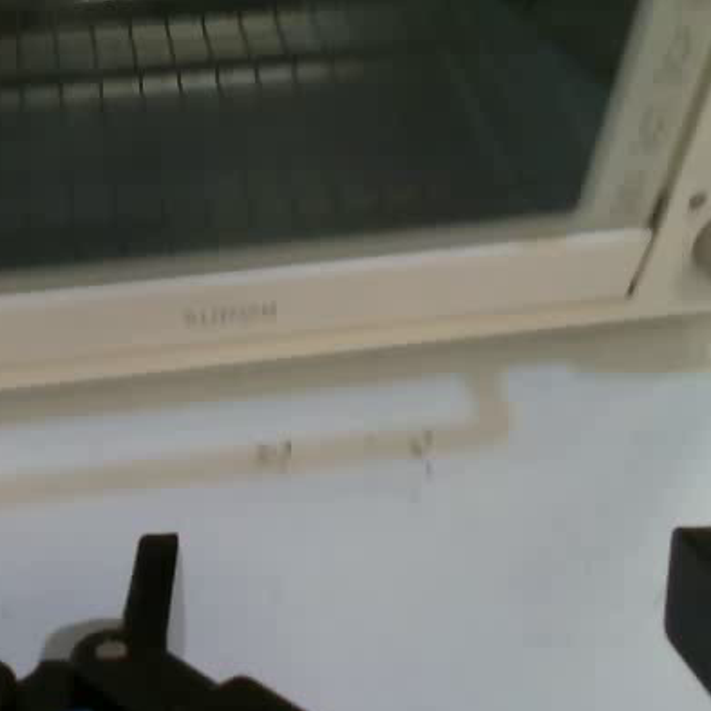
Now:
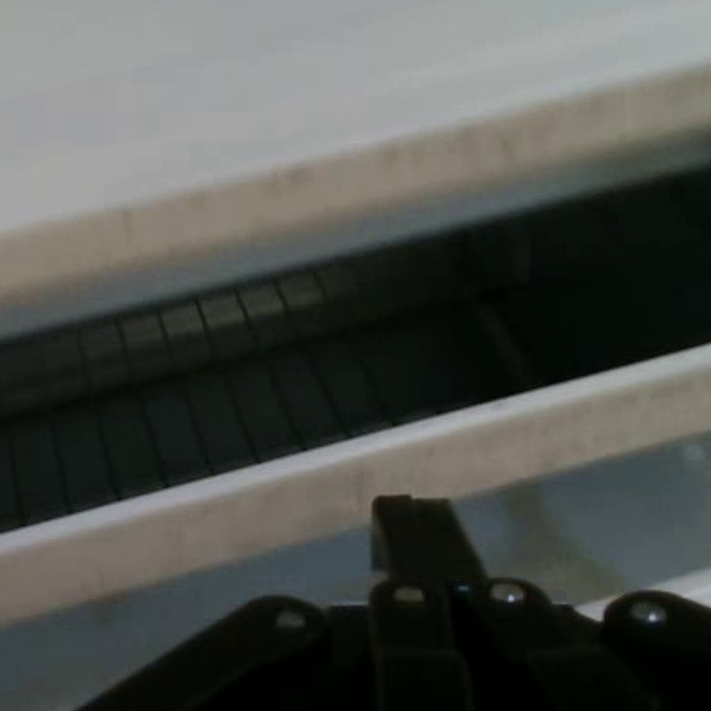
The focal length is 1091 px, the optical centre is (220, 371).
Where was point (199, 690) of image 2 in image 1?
on the gripper
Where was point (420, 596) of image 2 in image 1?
on the gripper
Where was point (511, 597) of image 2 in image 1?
on the gripper
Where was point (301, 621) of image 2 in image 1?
on the gripper
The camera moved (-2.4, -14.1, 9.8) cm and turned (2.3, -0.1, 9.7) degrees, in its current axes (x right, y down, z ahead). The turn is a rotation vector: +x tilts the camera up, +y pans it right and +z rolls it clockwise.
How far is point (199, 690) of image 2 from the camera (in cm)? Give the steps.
In image 1: it moves with the camera, so can't triangulate
Depth: about 11.8 cm
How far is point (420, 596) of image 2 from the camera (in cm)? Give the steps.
In image 1: it moves with the camera, so can't triangulate
Depth: about 13.7 cm
